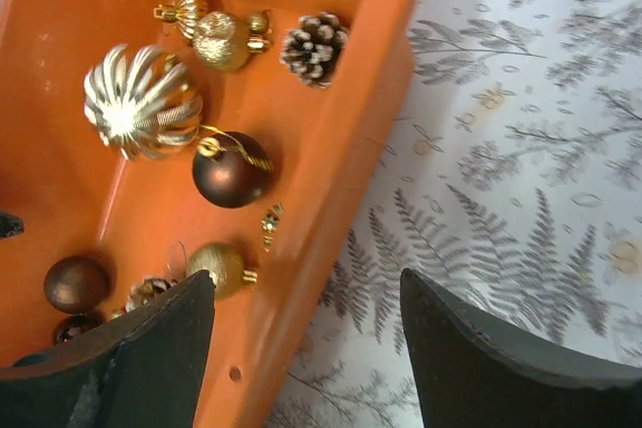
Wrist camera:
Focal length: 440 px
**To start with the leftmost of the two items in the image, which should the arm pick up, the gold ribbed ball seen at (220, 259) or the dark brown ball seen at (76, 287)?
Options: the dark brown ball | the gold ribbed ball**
the dark brown ball

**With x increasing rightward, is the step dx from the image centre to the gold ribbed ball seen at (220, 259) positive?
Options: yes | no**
no

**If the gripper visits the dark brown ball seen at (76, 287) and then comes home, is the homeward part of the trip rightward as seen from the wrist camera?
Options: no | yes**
yes

